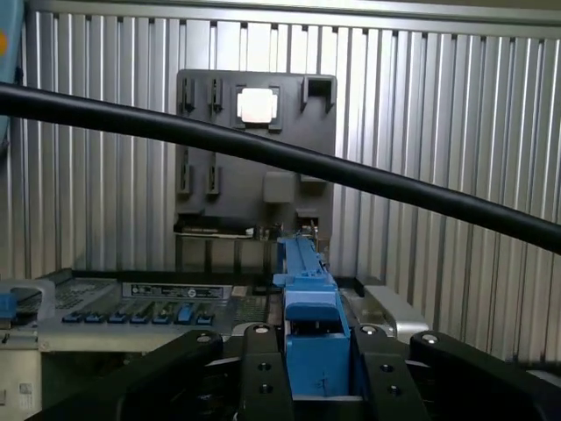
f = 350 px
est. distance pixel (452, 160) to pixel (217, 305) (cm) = 36.0
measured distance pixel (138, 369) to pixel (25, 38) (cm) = 52.1
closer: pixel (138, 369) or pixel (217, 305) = pixel (138, 369)
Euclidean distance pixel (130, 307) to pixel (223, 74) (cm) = 30.1
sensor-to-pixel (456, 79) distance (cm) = 46.0
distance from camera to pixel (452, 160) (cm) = 46.6
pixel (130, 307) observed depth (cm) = 37.0
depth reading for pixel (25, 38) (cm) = 43.3
